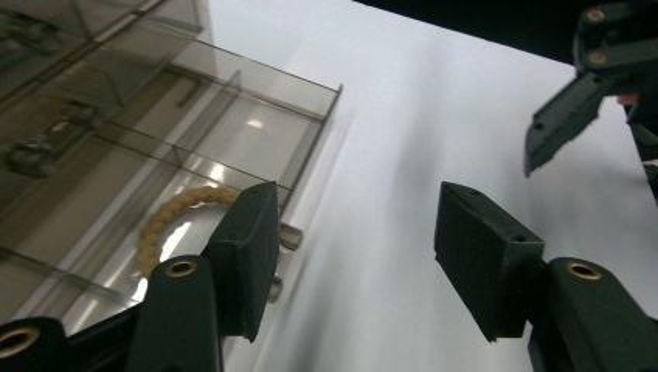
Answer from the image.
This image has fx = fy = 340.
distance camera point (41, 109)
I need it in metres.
0.117 metres
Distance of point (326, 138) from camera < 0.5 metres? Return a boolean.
True
